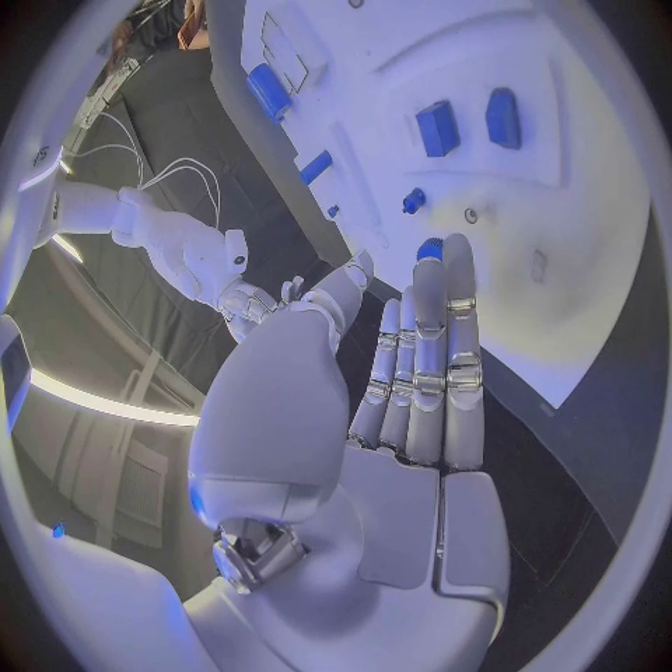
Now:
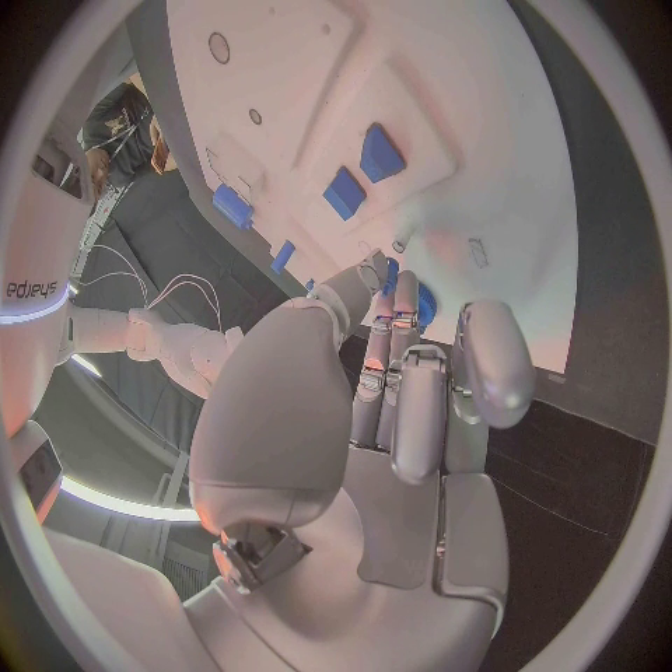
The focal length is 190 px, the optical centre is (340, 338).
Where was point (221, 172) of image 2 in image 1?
[272, 47]
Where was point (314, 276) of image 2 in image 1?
[341, 204]
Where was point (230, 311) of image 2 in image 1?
[229, 212]
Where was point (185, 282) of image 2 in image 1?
[187, 166]
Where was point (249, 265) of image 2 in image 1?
[257, 170]
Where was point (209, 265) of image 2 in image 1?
[214, 159]
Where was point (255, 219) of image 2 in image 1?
[289, 115]
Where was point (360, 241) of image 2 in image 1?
[418, 186]
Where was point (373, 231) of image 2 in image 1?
[439, 184]
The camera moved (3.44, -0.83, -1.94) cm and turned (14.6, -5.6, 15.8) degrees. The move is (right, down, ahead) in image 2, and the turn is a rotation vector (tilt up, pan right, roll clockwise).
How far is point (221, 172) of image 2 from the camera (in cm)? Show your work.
In image 1: (272, 47)
Lens distortion: too large to triangulate
Depth by eye ≈ 16.2 cm
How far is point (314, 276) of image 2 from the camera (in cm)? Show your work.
In image 1: (341, 204)
Lens distortion: too large to triangulate
Depth by eye ≈ 28.8 cm
